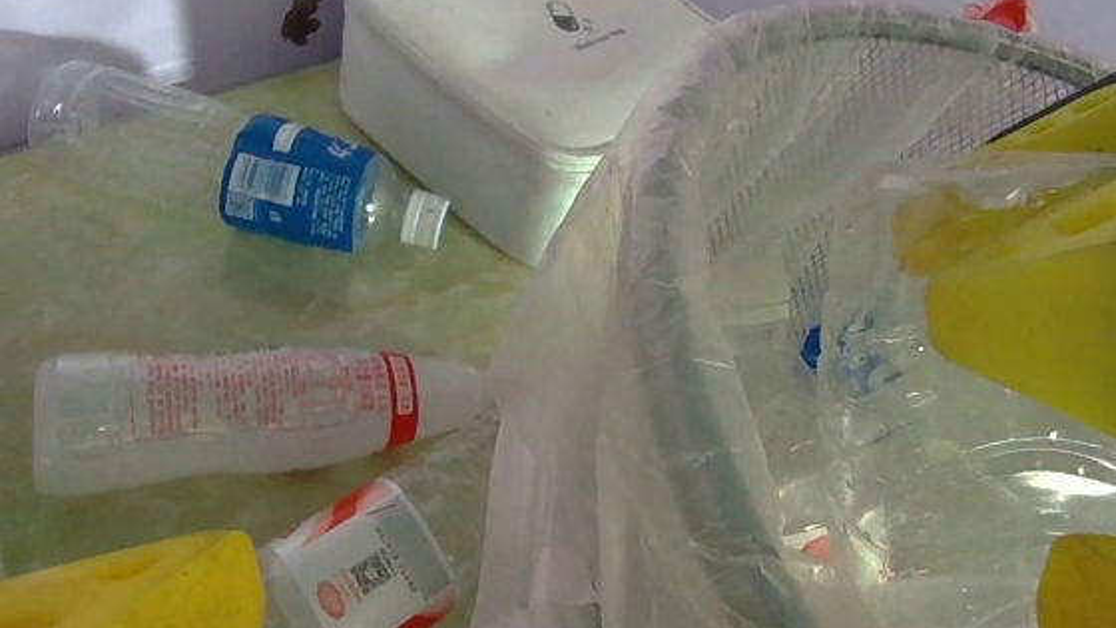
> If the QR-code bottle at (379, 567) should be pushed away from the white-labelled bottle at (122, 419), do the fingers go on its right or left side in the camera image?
left
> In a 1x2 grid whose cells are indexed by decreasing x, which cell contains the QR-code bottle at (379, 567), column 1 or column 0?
column 1
